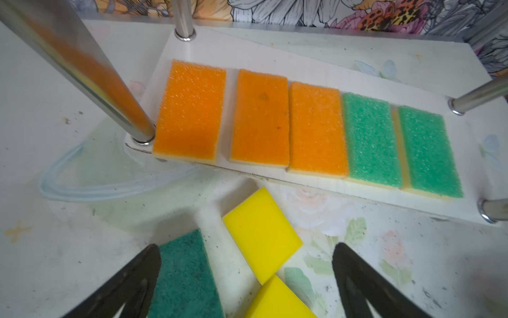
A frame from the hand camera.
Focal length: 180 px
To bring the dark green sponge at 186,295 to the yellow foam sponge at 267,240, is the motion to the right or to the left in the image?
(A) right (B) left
(A)
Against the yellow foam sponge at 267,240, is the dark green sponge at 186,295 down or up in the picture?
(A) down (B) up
(A)
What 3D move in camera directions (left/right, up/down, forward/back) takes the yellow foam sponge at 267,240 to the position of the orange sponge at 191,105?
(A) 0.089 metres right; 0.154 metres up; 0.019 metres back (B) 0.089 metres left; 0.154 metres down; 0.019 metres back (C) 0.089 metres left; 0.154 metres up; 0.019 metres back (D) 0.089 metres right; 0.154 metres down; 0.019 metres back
(C)
